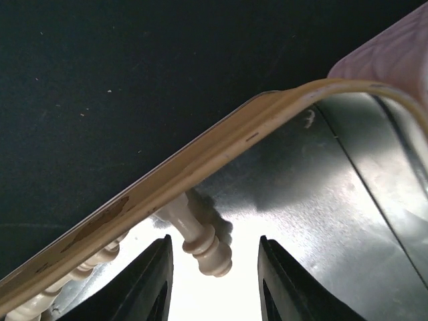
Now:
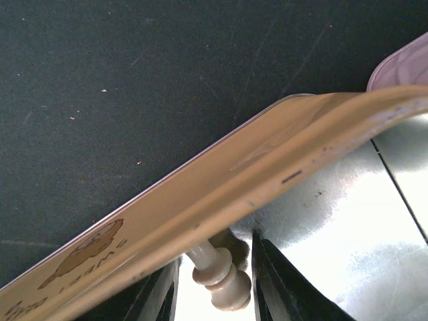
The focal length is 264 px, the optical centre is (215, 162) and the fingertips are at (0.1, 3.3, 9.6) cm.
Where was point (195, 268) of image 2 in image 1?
[185, 241]
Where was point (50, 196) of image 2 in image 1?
[63, 183]
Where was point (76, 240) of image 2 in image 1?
[86, 220]
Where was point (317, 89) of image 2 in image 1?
[285, 87]
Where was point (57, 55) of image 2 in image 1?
[69, 62]
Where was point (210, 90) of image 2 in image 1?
[198, 89]
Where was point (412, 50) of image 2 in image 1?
[356, 55]
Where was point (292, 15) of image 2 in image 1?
[263, 27]
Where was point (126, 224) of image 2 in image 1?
[131, 198]
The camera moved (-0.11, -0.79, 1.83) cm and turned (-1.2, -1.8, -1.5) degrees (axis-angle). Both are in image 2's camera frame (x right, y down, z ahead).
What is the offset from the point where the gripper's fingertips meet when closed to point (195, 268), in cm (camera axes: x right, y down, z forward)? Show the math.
In image 1: (185, 241)
Lens distortion: small
Corrected for the turn = (185, 241) rotated by (1.2, 1.8, 1.5) degrees = (192, 234)
Parallax in y = 234 − 268 = -34 px
Pixels from centre = 234 − 162 = 72 px
Depth = (focal length × move down − pixels from centre × move ahead) ÷ parallax = (264 × (-0.79) − 72 × 1.83) ÷ (-34) = (-208.56 − 131.76) ÷ (-34) = -340.32 ÷ (-34) = 10.0 cm
Right of the camera = (x − centre x) × depth ÷ focal length = (195 − 215) × 10.0 ÷ 264 = -0.8 cm
Down from the camera = (y − centre y) × depth ÷ focal length = (268 − 162) × 10.0 ÷ 264 = 4.0 cm
Offset = (right, down, depth) − fingertips = (-0.8, 4.0, 10.0) − (0.1, 3.3, 9.6) = (-0.9, 0.7, 0.4) cm
Between the fingers? yes
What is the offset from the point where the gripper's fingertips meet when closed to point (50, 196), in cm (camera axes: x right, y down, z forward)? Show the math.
In image 1: (63, 183)
Lens distortion: small
Corrected for the turn = (63, 183) rotated by (1.2, 1.8, 1.5) degrees = (74, 173)
Parallax in x = 74 − 50 = 24 px
Pixels from centre = 74 − 215 = -141 px
Depth = (focal length × move right − pixels from centre × move ahead) ÷ parallax = (264 × (-0.11) − (-141) × 1.83) ÷ 24 = (-29.04 − (-258.03)) ÷ 24 = 228.99 ÷ 24 = 9.5 cm
Right of the camera = (x − centre x) × depth ÷ focal length = (50 − 215) × 9.5 ÷ 264 = -5.9 cm
Down from the camera = (y − centre y) × depth ÷ focal length = (196 − 162) × 9.5 ÷ 264 = 1.2 cm
Offset = (right, down, depth) − fingertips = (-5.9, 1.2, 9.5) − (0.1, 3.3, 9.6) = (-6.0, -2.1, -0.1) cm
Between the fingers? no
